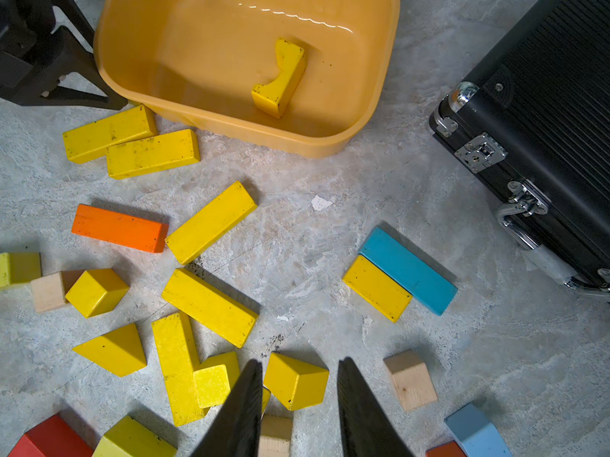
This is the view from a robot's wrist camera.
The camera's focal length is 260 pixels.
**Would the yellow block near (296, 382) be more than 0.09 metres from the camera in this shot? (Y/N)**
Y.

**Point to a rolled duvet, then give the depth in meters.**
I can't answer that: there isn't a rolled duvet in the photo.

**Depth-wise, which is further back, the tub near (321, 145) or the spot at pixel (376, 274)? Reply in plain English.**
The farther one is the spot at pixel (376, 274).

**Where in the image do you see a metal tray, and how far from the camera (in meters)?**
I can't see the metal tray here.

